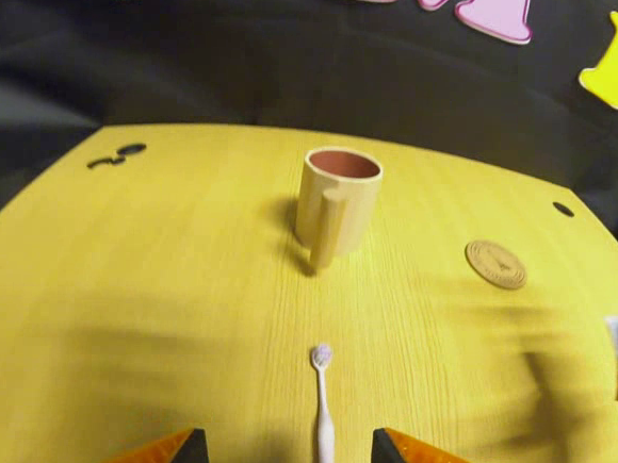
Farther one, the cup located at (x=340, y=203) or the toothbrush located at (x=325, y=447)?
the cup

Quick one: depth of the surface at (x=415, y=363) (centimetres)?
25.6 cm

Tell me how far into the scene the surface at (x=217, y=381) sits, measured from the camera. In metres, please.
0.222 m

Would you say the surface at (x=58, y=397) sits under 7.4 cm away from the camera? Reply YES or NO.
NO

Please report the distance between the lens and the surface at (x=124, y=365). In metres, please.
0.218 m

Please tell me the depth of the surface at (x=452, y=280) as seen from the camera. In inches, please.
13.9 in

